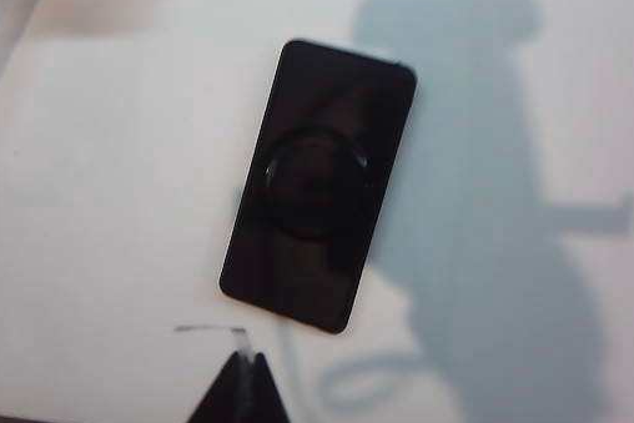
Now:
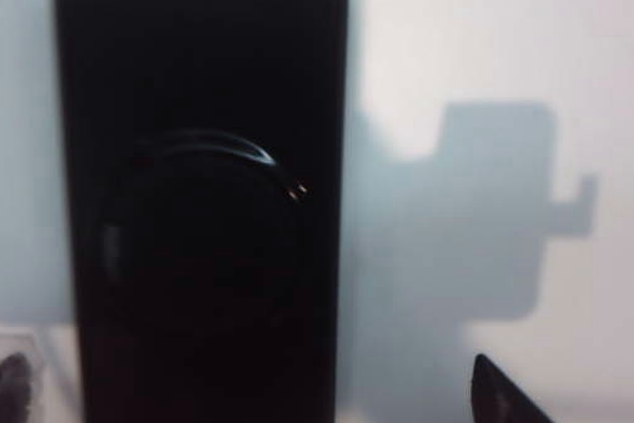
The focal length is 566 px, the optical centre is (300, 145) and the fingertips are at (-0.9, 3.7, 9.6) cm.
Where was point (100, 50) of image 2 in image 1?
[293, 78]
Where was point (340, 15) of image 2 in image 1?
[411, 90]
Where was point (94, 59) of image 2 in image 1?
[289, 81]
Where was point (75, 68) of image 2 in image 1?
[280, 83]
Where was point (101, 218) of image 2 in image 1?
[271, 156]
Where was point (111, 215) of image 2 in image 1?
[276, 155]
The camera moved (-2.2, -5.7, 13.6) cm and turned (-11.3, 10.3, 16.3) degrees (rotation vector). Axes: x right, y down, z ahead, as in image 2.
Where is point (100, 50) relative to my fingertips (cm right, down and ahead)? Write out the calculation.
In image 1: (293, 78)
Lens distortion: small
Without the rotation = (293, 78) rotated by (11.3, -10.3, -16.3) degrees = (152, -21)
Disparity in y = -21 − 50 = -71 px
Pixels from centre = -21 − 145 = -166 px
Depth = (focal length × move down − pixels from centre × move ahead) / disparity = (566 × (-5.7) − (-166) × 13.6) / (-71) = (-3226.2 − (-2257.6)) / (-71) = -968.6 / (-71) = 13.6 cm
Right of the camera = (x − centre x) × depth / focal length = (100 − 300) × 13.6 / 566 = -4.8 cm
Down from the camera = (y − centre y) × depth / focal length = (50 − 145) × 13.6 / 566 = -2.3 cm
Offset = (right, down, depth) − fingertips = (-4.8, -2.3, 13.6) − (-0.9, 3.7, 9.6) = (-3.9, -6.0, 4.0) cm
Between the fingers? no
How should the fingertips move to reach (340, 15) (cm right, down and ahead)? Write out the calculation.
In image 1: (411, 90)
Lens distortion: small
Without the rotation = (411, 90) rotated by (11.3, -10.3, -16.3) degrees = (275, -39)
Disparity in x = 275 − 340 = -65 px
Pixels from centre = 275 − 300 = -25 px
Depth = (focal length × move right − pixels from centre × move ahead) / disparity = (566 × (-2.2) − (-25) × 13.6) / (-65) = (-1245.2 − (-340)) / (-65) = -905.2 / (-65) = 13.9 cm
Right of the camera = (x − centre x) × depth / focal length = (340 − 300) × 13.9 / 566 = 1.0 cm
Down from the camera = (y − centre y) × depth / focal length = (15 − 145) × 13.9 / 566 = -3.2 cm
Offset = (right, down, depth) − fingertips = (1.0, -3.2, 13.9) − (-0.9, 3.7, 9.6) = (1.9, -6.9, 4.3) cm
Between the fingers? no
